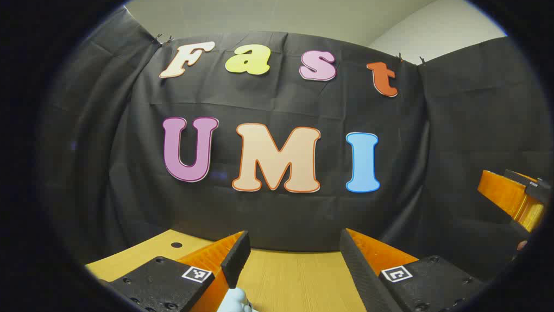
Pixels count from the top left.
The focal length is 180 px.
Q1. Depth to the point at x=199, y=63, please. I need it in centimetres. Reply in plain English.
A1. The camera is 70.4 centimetres from the point at x=199, y=63.

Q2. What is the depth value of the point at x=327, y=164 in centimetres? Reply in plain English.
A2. Somewhere near 66.7 centimetres.

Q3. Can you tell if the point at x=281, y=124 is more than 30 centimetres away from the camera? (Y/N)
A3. Y

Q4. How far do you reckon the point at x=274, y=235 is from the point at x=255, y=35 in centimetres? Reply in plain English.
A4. About 110.9 centimetres apart.

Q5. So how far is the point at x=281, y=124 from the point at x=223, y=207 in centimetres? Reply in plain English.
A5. That's roughly 45.1 centimetres.

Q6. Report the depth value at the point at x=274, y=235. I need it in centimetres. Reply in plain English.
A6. 65.8 centimetres.

